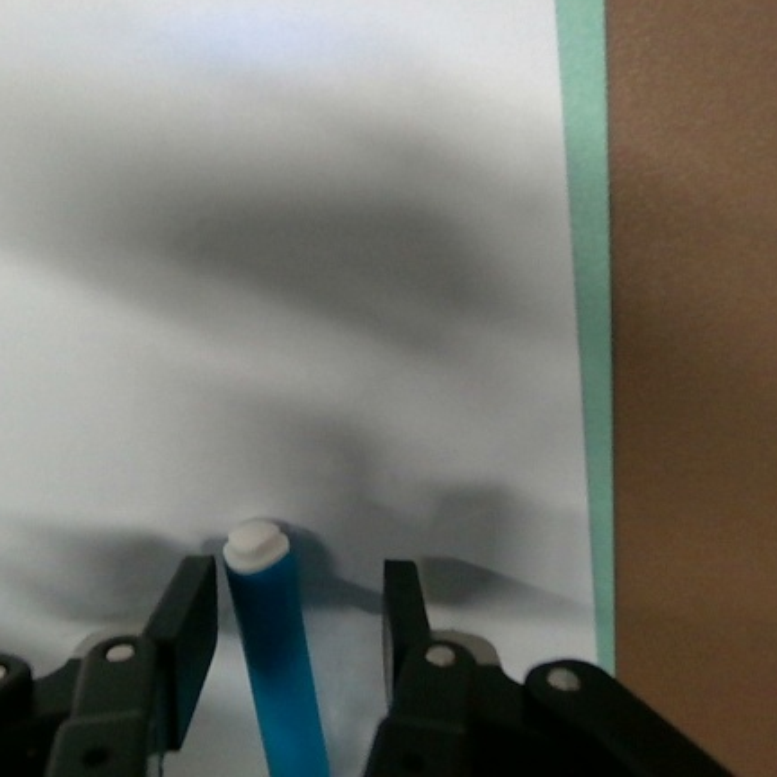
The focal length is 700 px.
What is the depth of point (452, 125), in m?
0.139
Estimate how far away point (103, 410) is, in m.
0.158
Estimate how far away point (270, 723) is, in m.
0.164
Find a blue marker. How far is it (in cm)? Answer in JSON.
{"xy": [276, 678], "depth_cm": 15.8}
